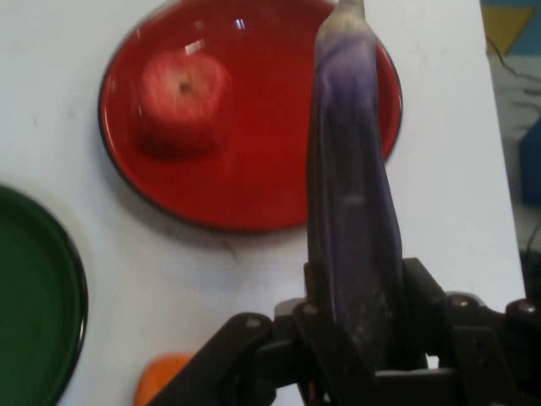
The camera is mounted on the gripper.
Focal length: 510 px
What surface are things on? They are on a white tabletop.
Verify: the red apple-like toy at (183, 101) has smaller depth from the camera than point (99, 18). True or false? True.
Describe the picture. A black gripper holds a long purple eggplant-like object above a white table with a red plate holding a red apple-like object, part of a green dish, and an orange object at the bottom edge.
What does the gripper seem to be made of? Black plastic or metal
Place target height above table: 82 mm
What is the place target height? The place target height is 82 mm above the table.
Is point (234, 77) at less than 9 inches from the camera? True or false? False.
Which is nearer to the camera, would you say: point (32, 226) or point (243, 326)? Use a full sentence. Of point (243, 326) and point (32, 226), the one nearer the lens is point (243, 326).
